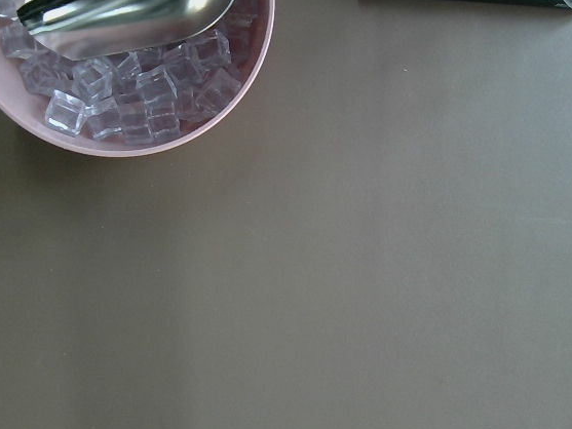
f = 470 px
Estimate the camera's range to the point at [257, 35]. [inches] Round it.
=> 13 in
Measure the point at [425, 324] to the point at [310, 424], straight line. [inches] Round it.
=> 5 in
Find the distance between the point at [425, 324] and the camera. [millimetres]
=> 406 mm
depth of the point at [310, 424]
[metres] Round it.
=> 0.40 m
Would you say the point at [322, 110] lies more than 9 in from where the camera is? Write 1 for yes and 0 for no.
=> 1
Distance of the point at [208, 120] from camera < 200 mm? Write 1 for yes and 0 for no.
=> 0
